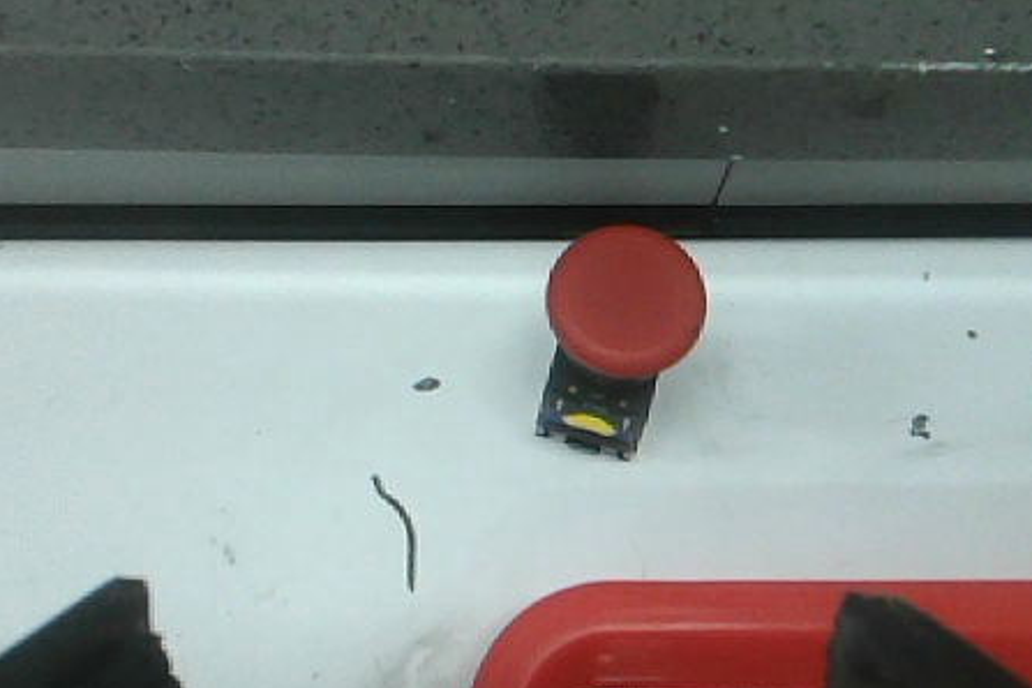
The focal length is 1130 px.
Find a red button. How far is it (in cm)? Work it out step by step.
Pixel: (629, 298)
Opposite edges: (548, 302), (705, 302)
Size in pixels = 705 - 548 = 157 px
Real size: about 3.7 cm
Depth = focal length * real size / size in pixels = 1130 * 3.7 / 157 = 26.6 cm
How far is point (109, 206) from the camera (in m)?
0.352
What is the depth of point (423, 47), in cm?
26.4
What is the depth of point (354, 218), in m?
0.356
